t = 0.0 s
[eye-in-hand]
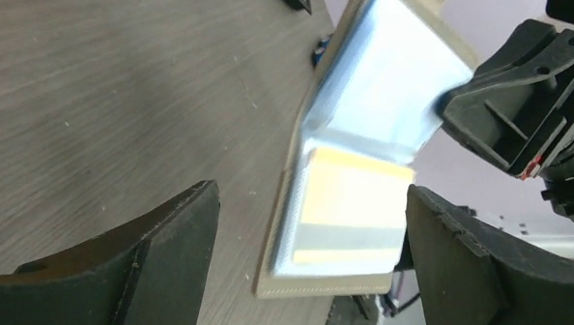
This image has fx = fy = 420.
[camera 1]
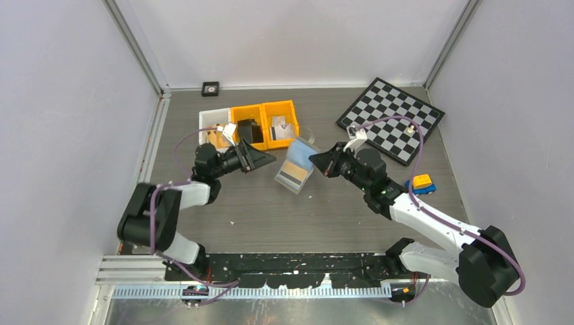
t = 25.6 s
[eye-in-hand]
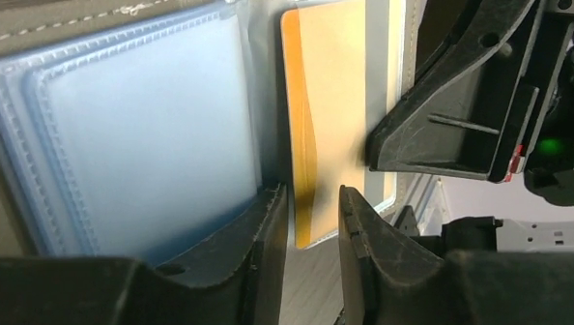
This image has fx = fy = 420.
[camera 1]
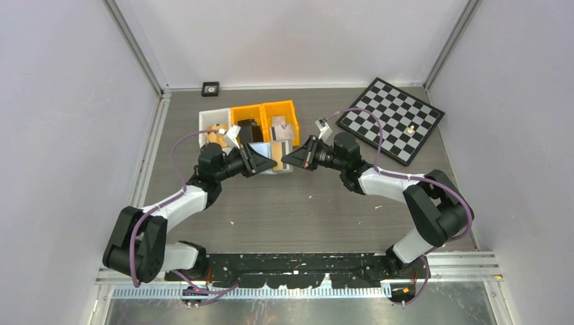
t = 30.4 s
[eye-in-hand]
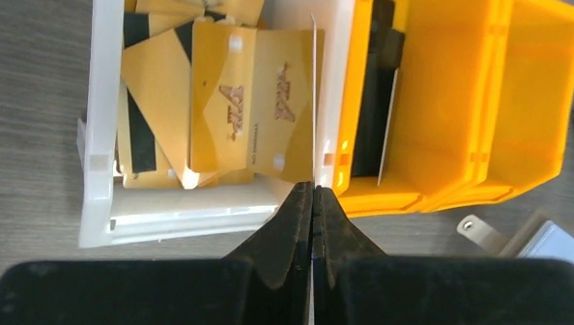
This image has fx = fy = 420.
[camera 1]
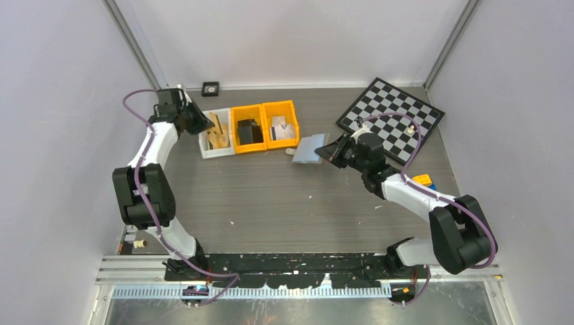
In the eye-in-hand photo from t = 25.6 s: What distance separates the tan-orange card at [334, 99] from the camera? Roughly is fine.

0.14 meters

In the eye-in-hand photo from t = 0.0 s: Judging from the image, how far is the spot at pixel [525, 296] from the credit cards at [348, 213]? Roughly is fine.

0.14 meters

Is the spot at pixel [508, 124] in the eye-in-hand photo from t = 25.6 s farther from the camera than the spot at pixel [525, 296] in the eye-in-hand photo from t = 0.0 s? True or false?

true

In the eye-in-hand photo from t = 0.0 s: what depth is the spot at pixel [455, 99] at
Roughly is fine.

0.23 meters

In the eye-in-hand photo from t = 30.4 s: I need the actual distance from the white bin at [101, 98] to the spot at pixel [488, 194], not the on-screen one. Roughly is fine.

0.32 meters

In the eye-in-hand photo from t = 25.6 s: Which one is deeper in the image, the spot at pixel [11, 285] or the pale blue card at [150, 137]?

the pale blue card at [150, 137]

